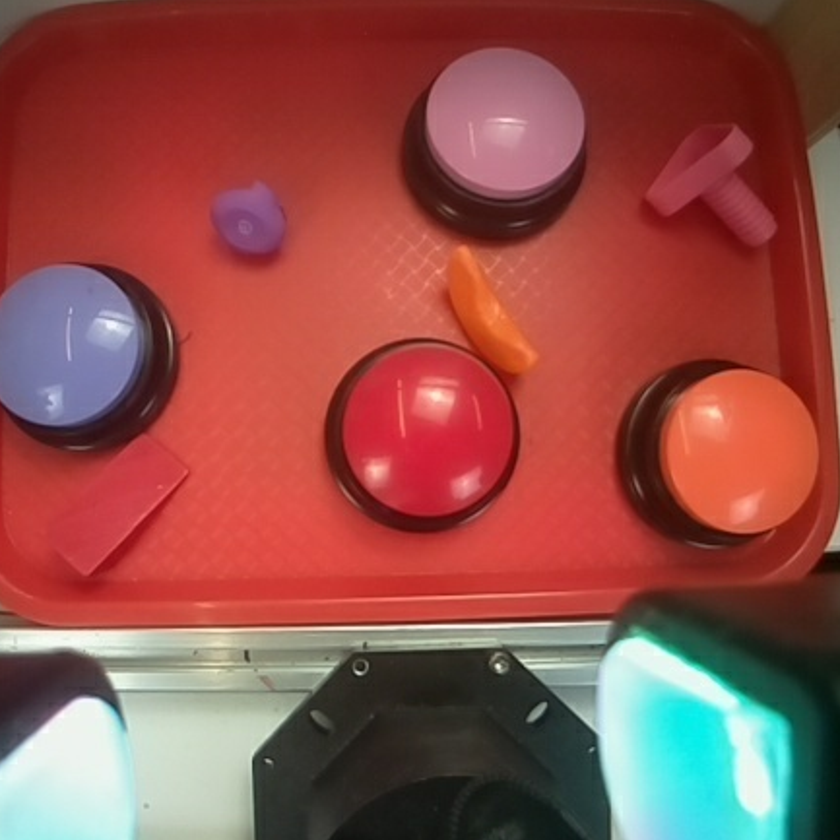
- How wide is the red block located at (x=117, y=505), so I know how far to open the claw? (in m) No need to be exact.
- 0.03 metres
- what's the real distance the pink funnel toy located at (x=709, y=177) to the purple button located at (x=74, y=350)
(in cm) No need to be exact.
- 29 centimetres
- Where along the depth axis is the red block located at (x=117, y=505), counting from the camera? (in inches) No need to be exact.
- 11 inches
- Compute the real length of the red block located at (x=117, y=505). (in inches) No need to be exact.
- 3 inches
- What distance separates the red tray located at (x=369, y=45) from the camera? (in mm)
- 312 millimetres
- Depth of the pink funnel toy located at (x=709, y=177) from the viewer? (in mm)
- 275 millimetres
